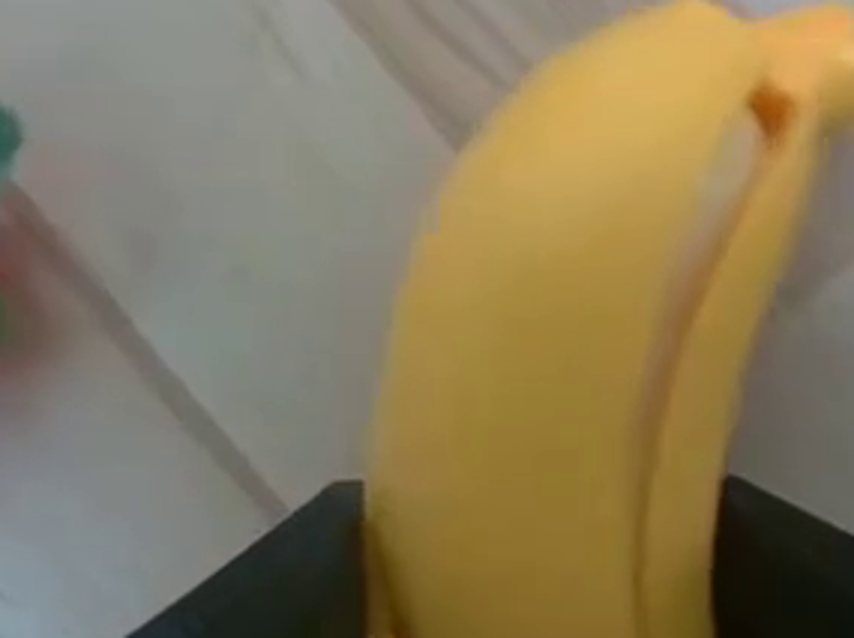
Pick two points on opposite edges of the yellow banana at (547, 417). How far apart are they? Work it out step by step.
Real size: about 3.2 cm
Edge pixels: (380, 382), (723, 454)
Apparent size = sqrt((723 - 380)^2 + (454 - 382)^2) = 350 px
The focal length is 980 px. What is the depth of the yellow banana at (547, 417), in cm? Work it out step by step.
Distance = focal length * real size / apparent size = 980 * 3.2 / 350 = 9.0 cm
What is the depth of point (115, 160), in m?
0.116
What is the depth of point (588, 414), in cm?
8.4
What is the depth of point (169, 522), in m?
0.121
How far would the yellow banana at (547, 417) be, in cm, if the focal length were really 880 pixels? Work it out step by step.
Distance = focal length * real size / apparent size = 880 * 3.2 / 350 = 8.0 cm
